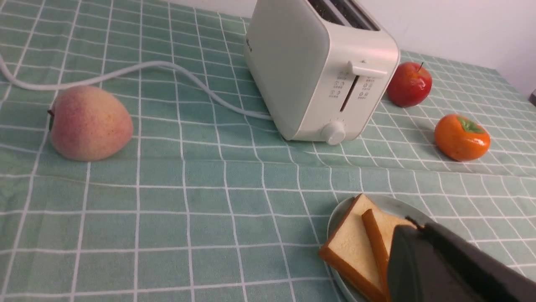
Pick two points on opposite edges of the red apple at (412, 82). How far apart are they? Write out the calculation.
Actual size: about 8.6 cm
Edges: (400, 106), (422, 63)
Size in the image = sqrt((422 - 400)^2 + (106 - 63)^2) = 48 px
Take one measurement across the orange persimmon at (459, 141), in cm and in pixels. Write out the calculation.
Actual size: about 6.7 cm
Edges: (450, 157), (471, 120)
Size in the image = sqrt((471 - 450)^2 + (157 - 120)^2) = 43 px
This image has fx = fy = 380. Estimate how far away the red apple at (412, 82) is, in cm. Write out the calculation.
Depth = focal length * actual size / size in the image = 380 * 8.6 / 48 = 68.1 cm
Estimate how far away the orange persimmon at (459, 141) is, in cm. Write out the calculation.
Depth = focal length * actual size / size in the image = 380 * 6.7 / 43 = 59.2 cm
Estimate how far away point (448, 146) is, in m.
0.615
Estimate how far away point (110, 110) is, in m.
0.369
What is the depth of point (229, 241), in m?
0.385
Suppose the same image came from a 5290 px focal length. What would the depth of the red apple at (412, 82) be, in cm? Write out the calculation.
Depth = focal length * actual size / size in the image = 5290 * 8.6 / 48 = 947.8 cm
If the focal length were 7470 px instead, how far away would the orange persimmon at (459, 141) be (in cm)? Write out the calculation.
Depth = focal length * actual size / size in the image = 7470 * 6.7 / 43 = 1163.9 cm
